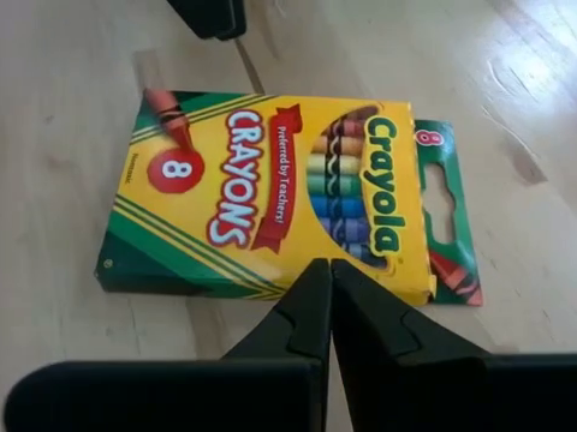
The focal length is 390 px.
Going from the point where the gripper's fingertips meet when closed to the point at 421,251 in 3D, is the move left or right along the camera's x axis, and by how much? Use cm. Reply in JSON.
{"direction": "right", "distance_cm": 2.6}

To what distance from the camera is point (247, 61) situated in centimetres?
16.5

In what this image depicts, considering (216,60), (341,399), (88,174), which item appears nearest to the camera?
(341,399)

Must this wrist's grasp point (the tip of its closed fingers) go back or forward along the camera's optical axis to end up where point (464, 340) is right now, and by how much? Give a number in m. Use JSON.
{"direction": "back", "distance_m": 0.044}

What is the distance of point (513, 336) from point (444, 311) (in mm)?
21

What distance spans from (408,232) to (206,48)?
0.116 m

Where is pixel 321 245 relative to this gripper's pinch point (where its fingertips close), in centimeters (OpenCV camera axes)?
(-0.3, -0.9, 0.6)

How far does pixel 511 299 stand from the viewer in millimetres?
119

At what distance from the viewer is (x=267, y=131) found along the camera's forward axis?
0.438ft

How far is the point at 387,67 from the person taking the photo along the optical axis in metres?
0.163

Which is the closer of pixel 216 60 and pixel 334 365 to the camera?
pixel 334 365

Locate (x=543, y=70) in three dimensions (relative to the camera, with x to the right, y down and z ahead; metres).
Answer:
(0.109, -0.062, 0.163)

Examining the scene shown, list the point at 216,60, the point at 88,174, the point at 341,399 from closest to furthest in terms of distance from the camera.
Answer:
the point at 341,399, the point at 88,174, the point at 216,60

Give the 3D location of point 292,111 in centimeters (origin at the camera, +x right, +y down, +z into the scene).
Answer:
(0.1, -3.7, 13.8)

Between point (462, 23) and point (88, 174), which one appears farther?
point (462, 23)

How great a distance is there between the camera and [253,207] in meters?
0.120

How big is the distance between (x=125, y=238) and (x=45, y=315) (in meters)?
0.034

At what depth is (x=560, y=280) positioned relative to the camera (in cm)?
12.2

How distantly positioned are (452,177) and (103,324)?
123 millimetres

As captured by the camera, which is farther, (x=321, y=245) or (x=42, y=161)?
(x=42, y=161)

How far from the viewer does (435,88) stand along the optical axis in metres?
0.158

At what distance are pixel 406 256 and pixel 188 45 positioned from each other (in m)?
0.128

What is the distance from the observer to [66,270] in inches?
4.87

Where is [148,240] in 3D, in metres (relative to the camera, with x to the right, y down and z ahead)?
(-0.041, 0.007, 0.116)

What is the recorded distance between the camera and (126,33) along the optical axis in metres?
0.173

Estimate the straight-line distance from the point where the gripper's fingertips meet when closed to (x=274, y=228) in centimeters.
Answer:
2.4

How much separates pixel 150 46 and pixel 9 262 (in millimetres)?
102
